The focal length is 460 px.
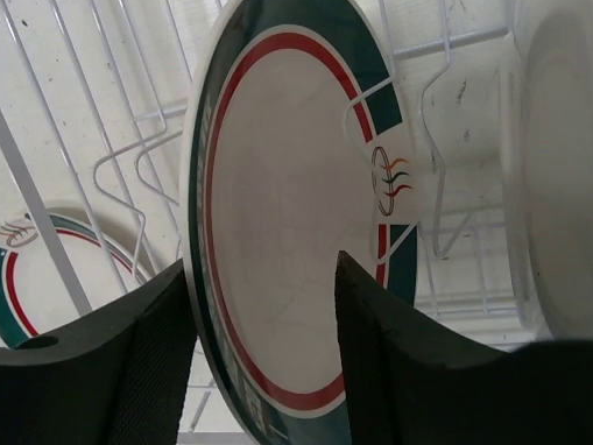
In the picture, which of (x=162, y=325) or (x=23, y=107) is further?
(x=23, y=107)

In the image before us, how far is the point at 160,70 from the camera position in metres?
0.306

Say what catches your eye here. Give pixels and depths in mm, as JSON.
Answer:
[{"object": "banded plate", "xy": [288, 214], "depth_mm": 174}]

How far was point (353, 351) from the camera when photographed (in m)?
0.105

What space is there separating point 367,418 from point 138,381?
0.044 metres

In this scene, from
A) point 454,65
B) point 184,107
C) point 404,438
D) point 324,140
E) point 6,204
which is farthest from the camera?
point 6,204

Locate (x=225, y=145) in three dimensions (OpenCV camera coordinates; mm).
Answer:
(-22, -24, 139)

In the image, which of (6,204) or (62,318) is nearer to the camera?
(6,204)

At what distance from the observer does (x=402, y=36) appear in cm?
26.1

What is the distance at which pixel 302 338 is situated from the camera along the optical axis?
17.4 centimetres

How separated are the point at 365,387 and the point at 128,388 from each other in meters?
0.044

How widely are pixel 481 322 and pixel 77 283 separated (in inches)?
13.42

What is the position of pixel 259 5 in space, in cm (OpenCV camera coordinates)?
(-1.2, -6.9, 14.1)

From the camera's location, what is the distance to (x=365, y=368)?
0.090 meters

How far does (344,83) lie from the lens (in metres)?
0.205

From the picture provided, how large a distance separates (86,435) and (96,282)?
0.371 metres

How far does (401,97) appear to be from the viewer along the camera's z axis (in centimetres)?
27.5

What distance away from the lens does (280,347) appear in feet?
0.527
